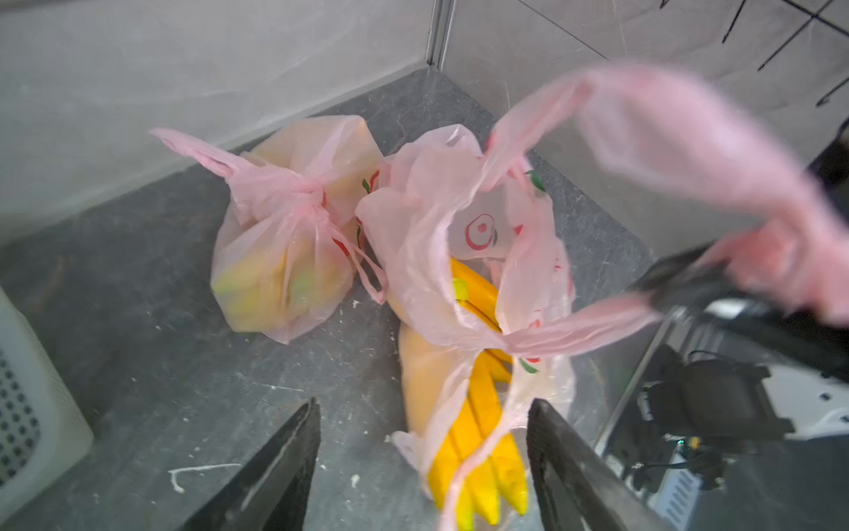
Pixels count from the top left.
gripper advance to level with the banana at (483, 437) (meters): 0.111
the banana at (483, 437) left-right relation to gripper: right
